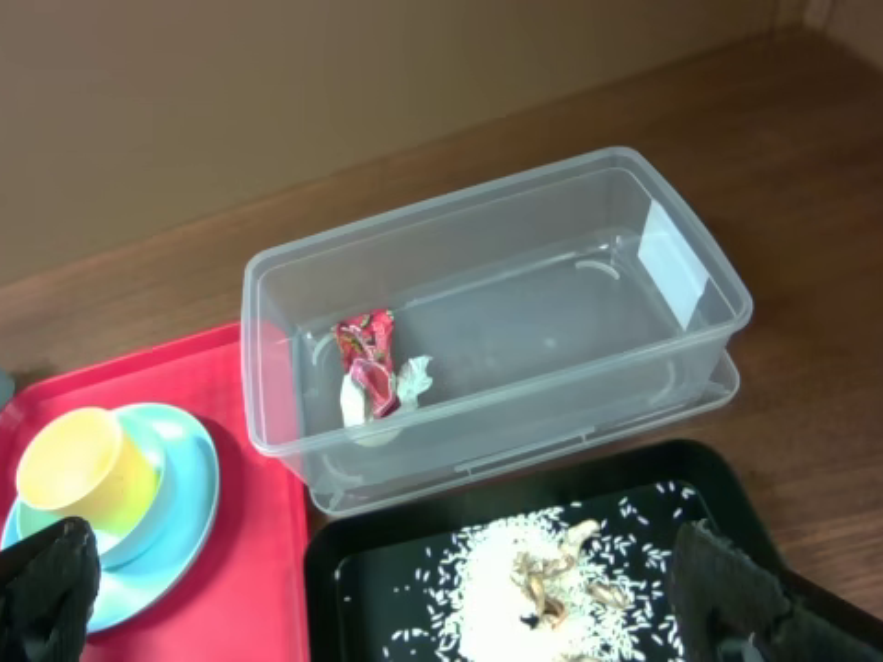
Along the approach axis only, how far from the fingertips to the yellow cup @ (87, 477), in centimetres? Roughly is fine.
About 25 centimetres.
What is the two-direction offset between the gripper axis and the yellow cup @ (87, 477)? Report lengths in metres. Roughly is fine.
Left: 0.20 metres / down: 0.19 metres.
